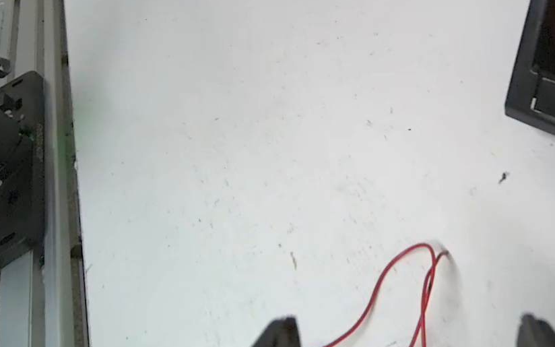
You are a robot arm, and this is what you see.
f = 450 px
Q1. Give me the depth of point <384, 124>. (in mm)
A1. ~294 mm

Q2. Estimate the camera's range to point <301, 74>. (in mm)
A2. ~353 mm

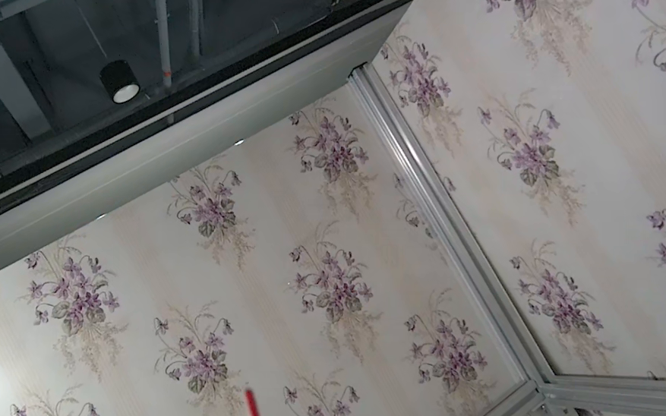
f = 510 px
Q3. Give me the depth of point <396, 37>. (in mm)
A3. ~791 mm

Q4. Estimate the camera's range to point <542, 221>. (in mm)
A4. ~726 mm

